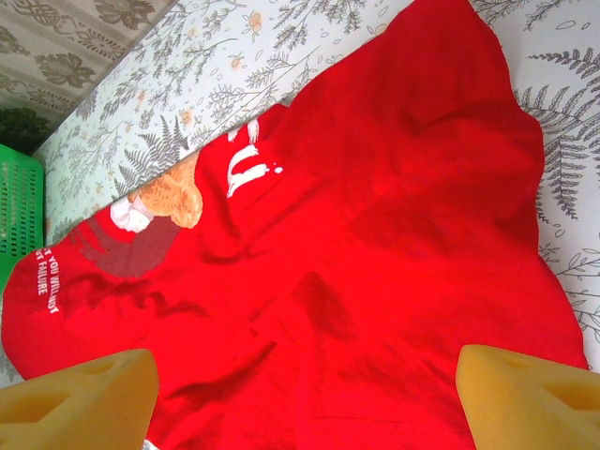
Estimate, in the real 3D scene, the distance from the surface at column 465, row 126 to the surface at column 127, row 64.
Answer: It comes to 43.2 cm.
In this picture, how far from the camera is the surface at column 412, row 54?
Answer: 22.6 cm, roughly.
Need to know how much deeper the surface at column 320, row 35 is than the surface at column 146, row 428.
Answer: About 20.8 cm.
